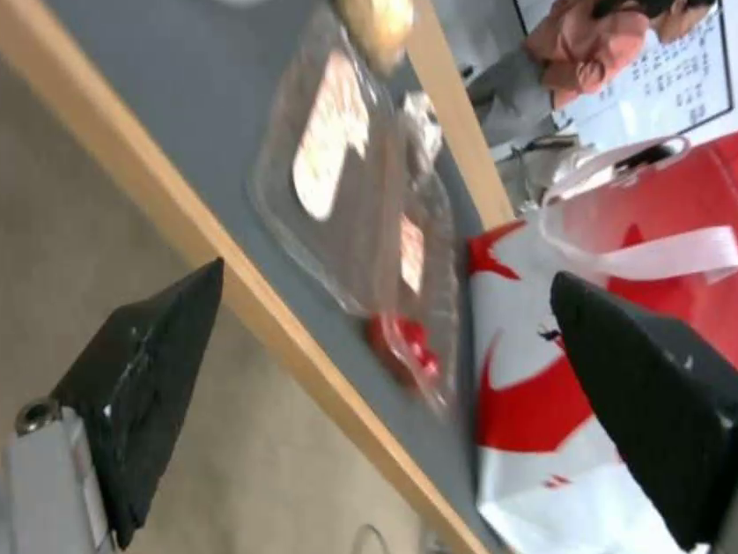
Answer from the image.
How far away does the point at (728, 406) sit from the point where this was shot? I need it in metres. 0.08 m
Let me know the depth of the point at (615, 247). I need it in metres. 0.39 m
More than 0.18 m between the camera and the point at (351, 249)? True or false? true
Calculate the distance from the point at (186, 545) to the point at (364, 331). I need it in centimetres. 85 cm
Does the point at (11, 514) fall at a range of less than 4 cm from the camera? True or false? false
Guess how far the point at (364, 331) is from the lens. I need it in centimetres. 31 cm
